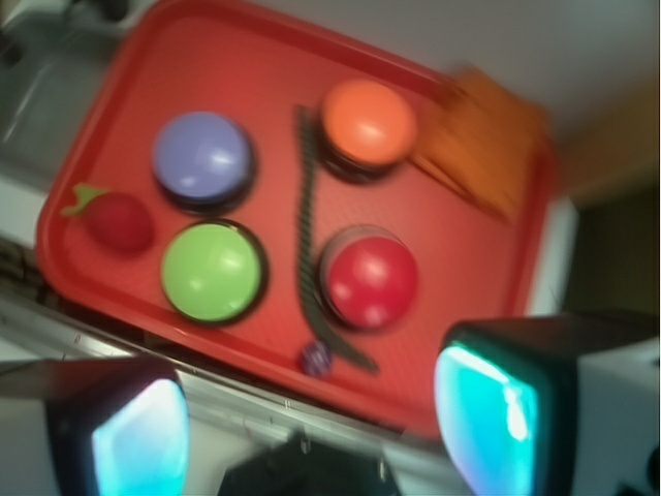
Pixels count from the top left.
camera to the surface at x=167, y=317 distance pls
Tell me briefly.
Approximately 10.4 in.
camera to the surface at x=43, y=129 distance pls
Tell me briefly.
Approximately 12.2 in.
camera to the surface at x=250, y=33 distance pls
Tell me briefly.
Approximately 12.0 in.
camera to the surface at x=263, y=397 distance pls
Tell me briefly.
Approximately 10.2 in.
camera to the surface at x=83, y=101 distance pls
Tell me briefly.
Approximately 12.7 in.
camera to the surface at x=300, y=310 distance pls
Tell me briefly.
Approximately 10.8 in.
